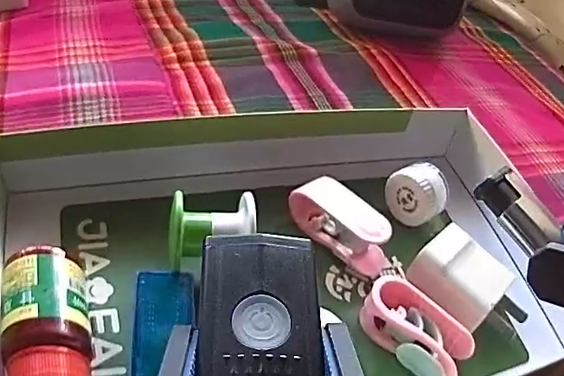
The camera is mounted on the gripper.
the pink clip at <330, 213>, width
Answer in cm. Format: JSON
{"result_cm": 2.6}
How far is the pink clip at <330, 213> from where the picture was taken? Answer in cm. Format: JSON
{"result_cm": 22.0}
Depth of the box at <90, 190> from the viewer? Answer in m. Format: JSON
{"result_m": 0.238}
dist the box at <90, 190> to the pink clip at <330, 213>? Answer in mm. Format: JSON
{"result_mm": 109}
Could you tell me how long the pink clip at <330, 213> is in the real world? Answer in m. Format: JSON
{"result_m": 0.048}
